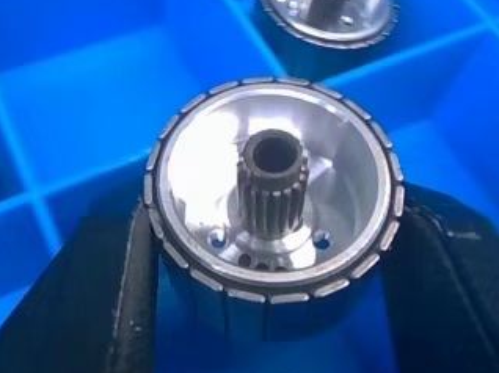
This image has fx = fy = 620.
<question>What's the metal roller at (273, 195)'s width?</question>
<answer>3.3 cm</answer>
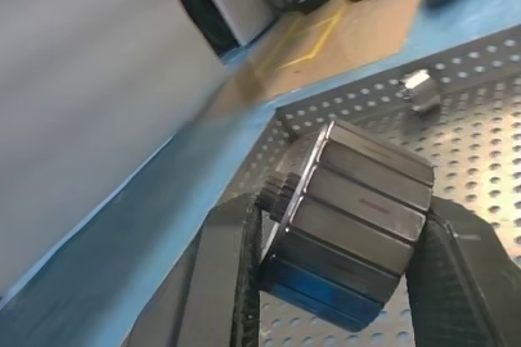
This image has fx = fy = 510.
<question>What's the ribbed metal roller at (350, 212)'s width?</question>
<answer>2.8 cm</answer>
